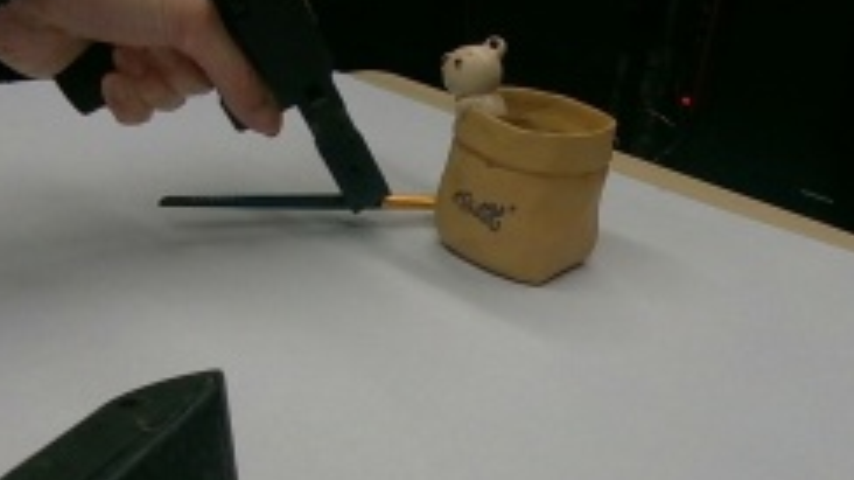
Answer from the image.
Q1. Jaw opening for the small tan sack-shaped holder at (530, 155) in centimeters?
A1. about 7.5 cm

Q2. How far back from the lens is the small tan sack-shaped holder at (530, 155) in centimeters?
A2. about 34.5 cm

